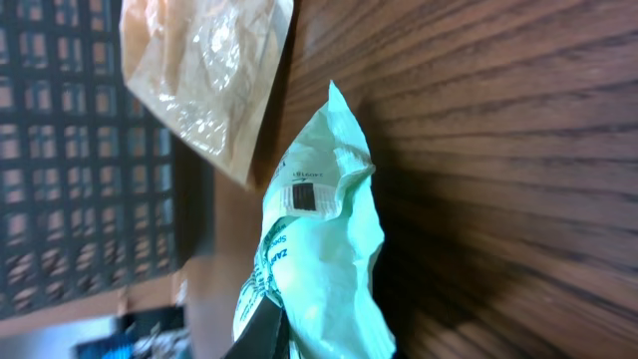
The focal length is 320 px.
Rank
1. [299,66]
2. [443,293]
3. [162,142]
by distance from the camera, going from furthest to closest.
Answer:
[162,142] → [299,66] → [443,293]

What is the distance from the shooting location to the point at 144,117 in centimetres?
31.4

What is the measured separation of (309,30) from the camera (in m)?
0.153

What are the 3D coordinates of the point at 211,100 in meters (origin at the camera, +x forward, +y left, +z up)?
(0.172, 0.056, 0.042)

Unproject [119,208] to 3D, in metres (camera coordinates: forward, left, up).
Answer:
(0.312, 0.191, -0.030)

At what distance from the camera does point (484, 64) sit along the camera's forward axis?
7.7 cm

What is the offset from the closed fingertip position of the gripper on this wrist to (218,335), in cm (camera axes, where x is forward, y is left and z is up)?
(28.0, 11.3, -14.8)

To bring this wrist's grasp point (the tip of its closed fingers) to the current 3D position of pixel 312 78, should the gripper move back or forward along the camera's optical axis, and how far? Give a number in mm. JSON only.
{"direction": "forward", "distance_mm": 58}

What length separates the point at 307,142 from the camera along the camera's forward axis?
0.094 meters

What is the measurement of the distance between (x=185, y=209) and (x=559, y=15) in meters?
0.353

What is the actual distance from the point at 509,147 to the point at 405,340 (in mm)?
68

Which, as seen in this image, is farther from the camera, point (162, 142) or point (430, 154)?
point (162, 142)

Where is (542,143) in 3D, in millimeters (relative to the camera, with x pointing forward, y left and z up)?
(66, -47, 7)

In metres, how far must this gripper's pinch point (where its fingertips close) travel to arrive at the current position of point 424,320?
0.033

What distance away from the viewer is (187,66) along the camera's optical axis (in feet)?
0.565

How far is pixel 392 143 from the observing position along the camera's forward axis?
106 mm

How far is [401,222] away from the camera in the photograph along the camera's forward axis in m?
0.103

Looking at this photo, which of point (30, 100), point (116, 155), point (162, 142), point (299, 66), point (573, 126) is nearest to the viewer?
point (573, 126)

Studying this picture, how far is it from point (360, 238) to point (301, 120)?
0.101 m

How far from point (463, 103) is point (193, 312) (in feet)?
1.982

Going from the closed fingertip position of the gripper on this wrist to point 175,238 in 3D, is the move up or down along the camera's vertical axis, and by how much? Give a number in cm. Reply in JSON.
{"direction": "down", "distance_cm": 3.1}

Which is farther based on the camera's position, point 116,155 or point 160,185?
point 160,185

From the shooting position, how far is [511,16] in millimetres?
71

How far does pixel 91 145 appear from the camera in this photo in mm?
290

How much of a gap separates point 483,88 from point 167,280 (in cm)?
75.8

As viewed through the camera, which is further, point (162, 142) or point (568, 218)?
point (162, 142)

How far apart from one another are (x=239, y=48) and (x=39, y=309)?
0.310 metres
